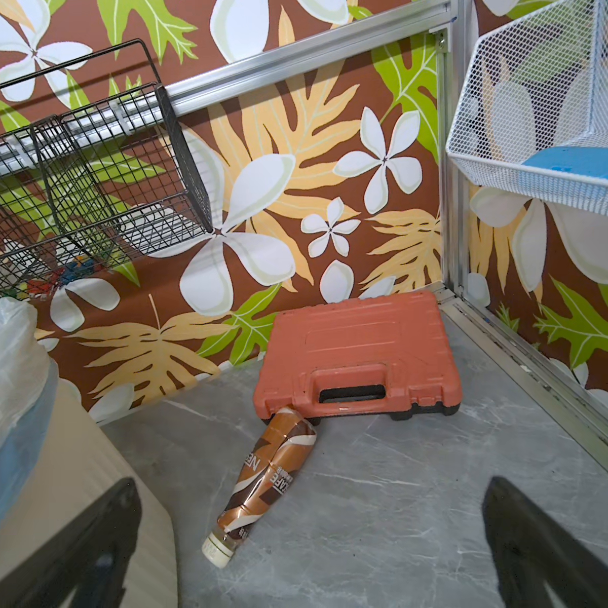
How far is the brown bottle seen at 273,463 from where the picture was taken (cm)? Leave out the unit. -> 38.3
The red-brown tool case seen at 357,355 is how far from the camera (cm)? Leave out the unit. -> 46.7
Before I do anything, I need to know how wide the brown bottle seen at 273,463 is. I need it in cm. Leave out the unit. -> 4.7
